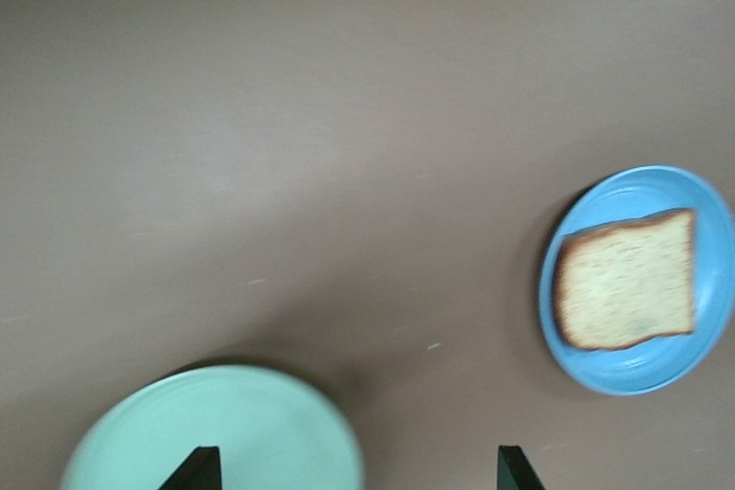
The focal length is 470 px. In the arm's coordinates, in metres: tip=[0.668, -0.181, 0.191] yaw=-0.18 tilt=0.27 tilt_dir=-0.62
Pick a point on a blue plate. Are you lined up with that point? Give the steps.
Blue plate: at (631, 378)
Going straight down, the gripper lands at: (314, 313)
Error right in the image ≈ 0.281 m
Error up in the image ≈ -0.084 m
Image right, in the arm's axes = (cos(yaw), sin(yaw)) = (cos(-0.18), sin(-0.18)) = (0.984, -0.179)
Image up, in the arm's axes = (-sin(yaw), cos(yaw)) = (0.179, 0.984)
Move = error right × image right + error up × image up = 0.281 × (0.984, -0.179) + (-0.084) × (0.179, 0.984) = (0.261, -0.133) m
New position = tip + move = (0.668, -0.181) + (0.261, -0.133) = (0.929, -0.314) m
Distance to move = √(0.261² + (-0.133)²) = 0.293 m
Lined up (within 0.02 m)? 0.293 ≥ 0.02, so no
